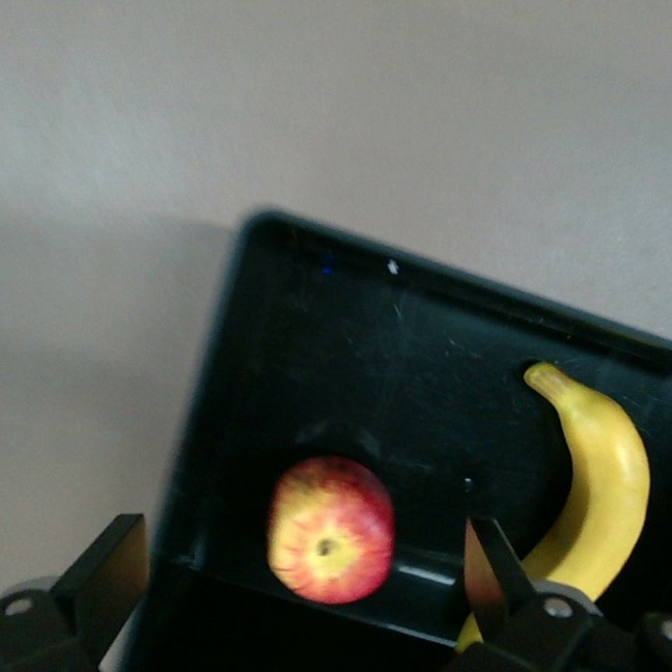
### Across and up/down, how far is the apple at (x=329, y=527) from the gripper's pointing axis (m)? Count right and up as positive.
(0.005, -0.039)

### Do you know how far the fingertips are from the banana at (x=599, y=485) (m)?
0.197

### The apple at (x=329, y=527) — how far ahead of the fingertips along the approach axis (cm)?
10.3

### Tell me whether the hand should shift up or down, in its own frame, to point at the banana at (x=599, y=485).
down

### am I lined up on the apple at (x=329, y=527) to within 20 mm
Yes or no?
No

